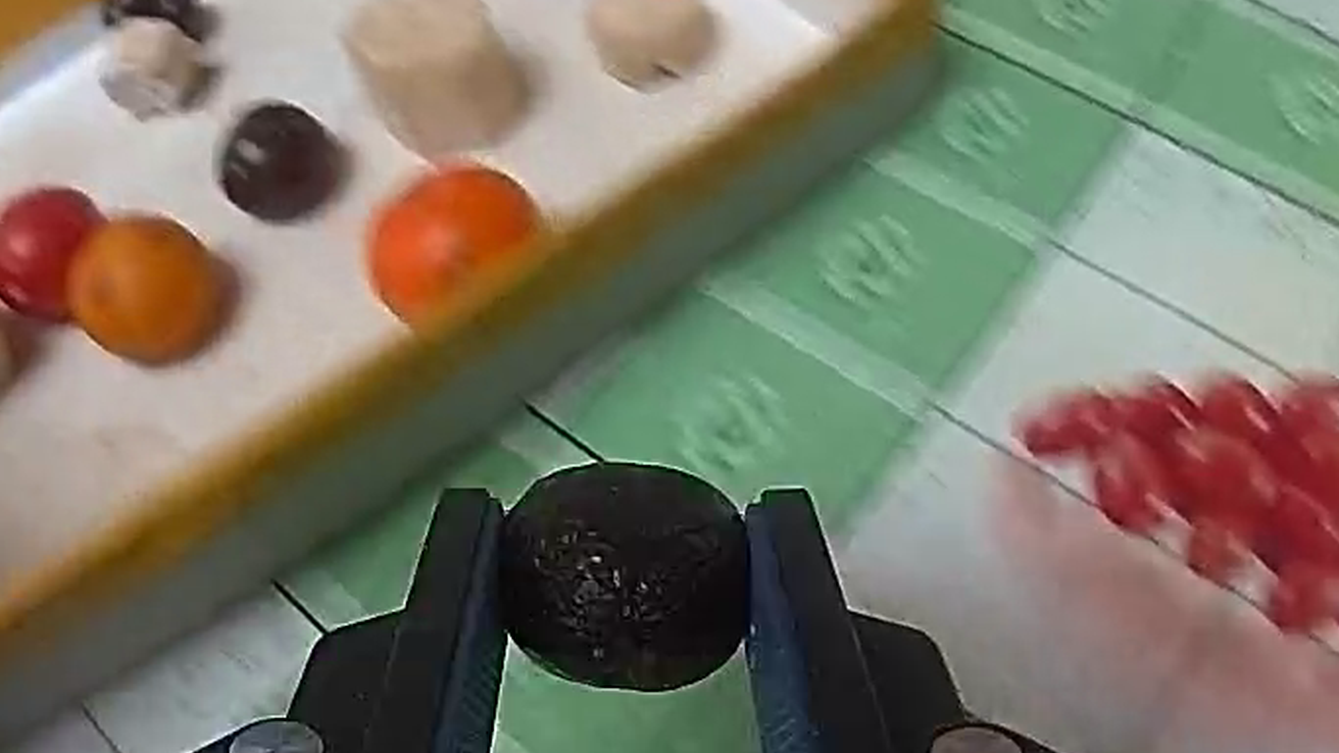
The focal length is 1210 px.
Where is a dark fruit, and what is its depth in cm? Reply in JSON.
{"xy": [277, 165], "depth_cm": 26.5}
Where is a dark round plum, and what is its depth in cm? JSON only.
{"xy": [624, 563], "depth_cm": 11.0}
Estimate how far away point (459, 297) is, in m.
0.20
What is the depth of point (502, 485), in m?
0.23
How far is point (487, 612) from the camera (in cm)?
10.3
